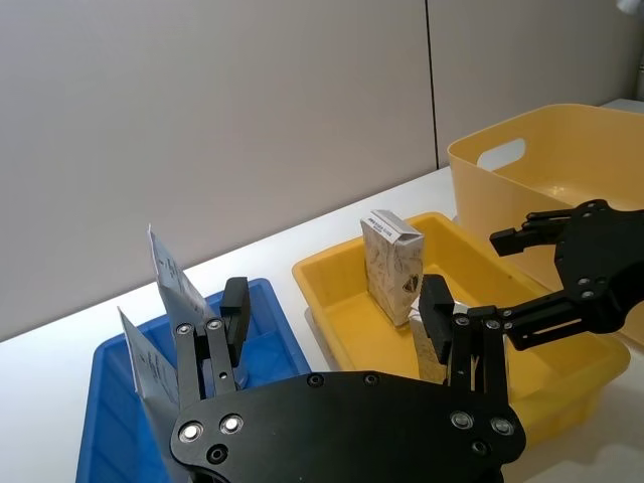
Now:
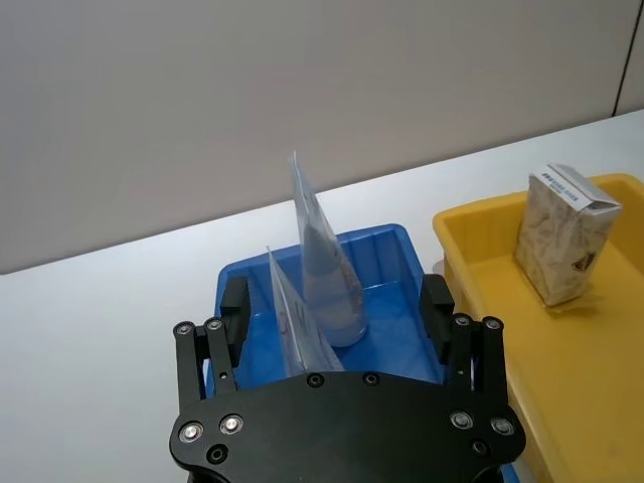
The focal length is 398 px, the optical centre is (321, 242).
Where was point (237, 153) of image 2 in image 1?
[108, 236]
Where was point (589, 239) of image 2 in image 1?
[408, 265]
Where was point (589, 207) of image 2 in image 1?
[400, 239]
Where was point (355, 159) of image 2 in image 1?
[227, 228]
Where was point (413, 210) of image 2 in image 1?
[284, 267]
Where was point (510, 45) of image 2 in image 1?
[341, 123]
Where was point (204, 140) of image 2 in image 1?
[71, 227]
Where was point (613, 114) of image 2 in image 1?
[437, 168]
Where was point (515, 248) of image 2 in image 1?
[367, 283]
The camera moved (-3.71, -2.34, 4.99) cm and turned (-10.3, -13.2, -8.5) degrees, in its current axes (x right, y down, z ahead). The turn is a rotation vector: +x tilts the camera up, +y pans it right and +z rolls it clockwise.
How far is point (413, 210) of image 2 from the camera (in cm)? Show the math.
Same point in image 1: (284, 267)
Lens distortion: small
Without the rotation = (284, 267) rotated by (10.3, 13.2, 8.5) degrees = (378, 196)
Disparity in x = 378 - 413 = -35 px
Pixels from centre = 378 - 321 = 57 px
Depth = (focal length * move right - pixels from centre * move ahead) / disparity = (398 * (-3.71) - 57 * 4.99) / (-35) = (-1476.58 - 284.43) / (-35) = -1761.01 / (-35) = 50.3 cm
